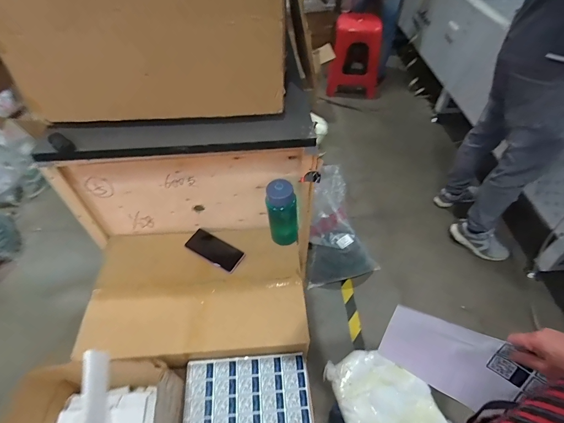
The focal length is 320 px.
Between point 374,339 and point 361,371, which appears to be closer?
point 361,371

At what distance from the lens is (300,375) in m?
0.758

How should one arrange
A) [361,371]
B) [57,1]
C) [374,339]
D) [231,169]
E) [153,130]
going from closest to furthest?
[57,1] < [153,130] < [231,169] < [361,371] < [374,339]

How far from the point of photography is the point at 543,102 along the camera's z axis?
3.463ft

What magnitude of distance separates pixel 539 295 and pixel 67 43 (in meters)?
1.861

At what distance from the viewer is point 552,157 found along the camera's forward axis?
1.193m

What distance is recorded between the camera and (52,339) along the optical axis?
169.5 cm

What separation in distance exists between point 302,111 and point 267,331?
21.12 inches

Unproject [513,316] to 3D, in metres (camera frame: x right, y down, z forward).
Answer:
(0.970, 0.443, 1.346)

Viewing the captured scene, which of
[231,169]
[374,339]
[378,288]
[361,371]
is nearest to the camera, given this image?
[231,169]

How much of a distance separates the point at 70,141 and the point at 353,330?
1172mm

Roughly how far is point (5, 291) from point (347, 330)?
5.422 feet

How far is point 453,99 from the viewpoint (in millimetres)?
2156

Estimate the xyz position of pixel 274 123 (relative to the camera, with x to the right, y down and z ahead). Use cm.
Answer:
(-1.9, -20.6, 75.2)

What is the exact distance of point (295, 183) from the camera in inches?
33.32

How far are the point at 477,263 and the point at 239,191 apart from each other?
130.1 centimetres

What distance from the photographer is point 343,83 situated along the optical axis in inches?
107.80

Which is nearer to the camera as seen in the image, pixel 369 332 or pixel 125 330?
pixel 125 330

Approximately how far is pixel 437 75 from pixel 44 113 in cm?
254.2

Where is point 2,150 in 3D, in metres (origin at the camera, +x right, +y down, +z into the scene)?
(-1.665, -0.362, 1.910)

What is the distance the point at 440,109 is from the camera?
232.3 cm

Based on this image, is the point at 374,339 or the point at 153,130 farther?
the point at 374,339

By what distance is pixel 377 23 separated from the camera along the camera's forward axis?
2403 millimetres
